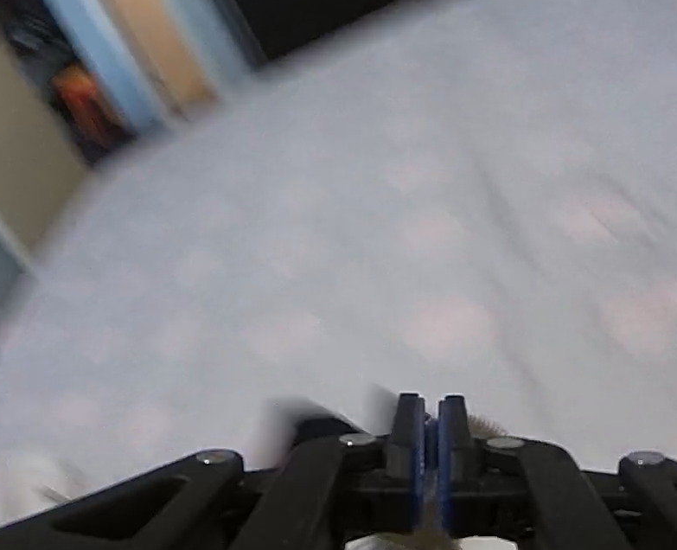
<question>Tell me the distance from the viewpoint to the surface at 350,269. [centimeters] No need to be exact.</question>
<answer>roughly 72 centimeters</answer>
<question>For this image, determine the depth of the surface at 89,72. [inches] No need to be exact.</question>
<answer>roughly 137 inches</answer>
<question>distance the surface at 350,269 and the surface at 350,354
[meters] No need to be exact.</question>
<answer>roughly 0.14 meters</answer>
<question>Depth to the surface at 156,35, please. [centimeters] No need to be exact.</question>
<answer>roughly 351 centimeters</answer>
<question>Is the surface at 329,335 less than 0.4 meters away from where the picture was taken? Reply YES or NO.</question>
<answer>NO</answer>
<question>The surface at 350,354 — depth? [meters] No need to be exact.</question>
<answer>roughly 0.61 meters</answer>
